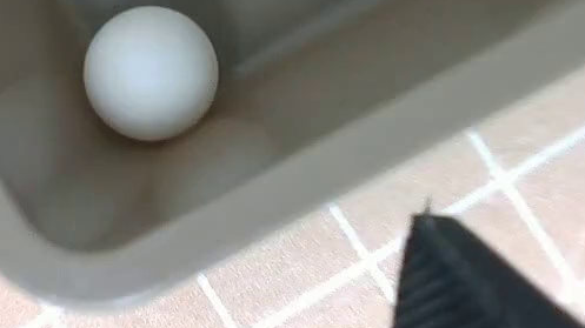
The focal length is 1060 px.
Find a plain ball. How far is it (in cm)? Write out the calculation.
Position in the image: (153, 59)
Opposite edges: (103, 25), (198, 120)
Size in the image = √((198 - 103)² + (120 - 25)²) = 134 px
Actual size ≈ 3.9 cm
Depth = focal length × actual size / size in the image = 1060 × 3.9 / 134 = 30.9 cm
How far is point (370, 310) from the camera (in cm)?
32.5
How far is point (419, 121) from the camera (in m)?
0.246
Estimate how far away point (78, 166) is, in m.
0.283
